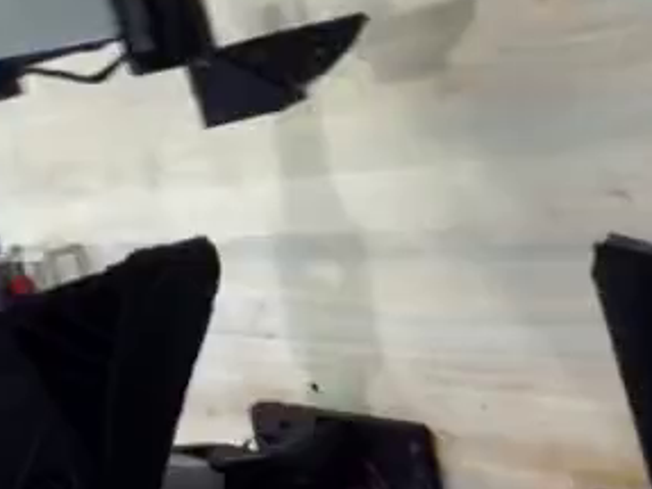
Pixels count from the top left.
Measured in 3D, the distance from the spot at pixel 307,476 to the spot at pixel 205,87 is 0.320 m.
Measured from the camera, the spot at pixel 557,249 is 0.513 m away.
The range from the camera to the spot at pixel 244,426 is 0.799 m.
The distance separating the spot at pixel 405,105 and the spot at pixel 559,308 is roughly 0.173 m.
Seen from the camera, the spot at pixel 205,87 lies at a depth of 0.464 m.
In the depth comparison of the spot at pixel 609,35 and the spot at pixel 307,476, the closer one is the spot at pixel 609,35.
